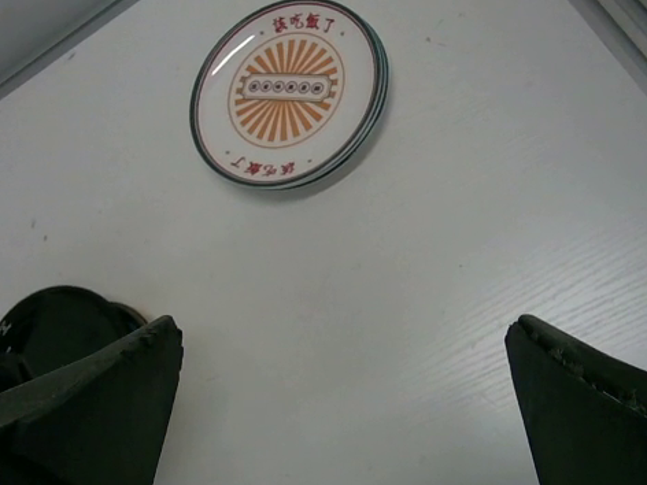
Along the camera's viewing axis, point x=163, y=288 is 48.8 centimeters out.
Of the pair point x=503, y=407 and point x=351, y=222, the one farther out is point x=351, y=222.
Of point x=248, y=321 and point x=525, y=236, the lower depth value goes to point x=525, y=236.
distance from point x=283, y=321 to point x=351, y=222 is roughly 9.7 centimeters
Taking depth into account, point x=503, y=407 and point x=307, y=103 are 28.6 centimeters apart.
